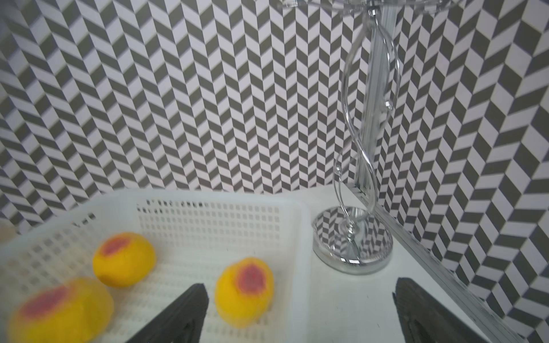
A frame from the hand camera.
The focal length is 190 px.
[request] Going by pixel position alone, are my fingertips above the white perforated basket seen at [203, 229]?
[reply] No
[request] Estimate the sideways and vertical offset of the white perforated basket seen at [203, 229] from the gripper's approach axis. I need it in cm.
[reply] Left: 13.8 cm, down: 12.7 cm
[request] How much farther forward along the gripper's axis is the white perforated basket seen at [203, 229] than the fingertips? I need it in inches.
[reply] About 7.2 in
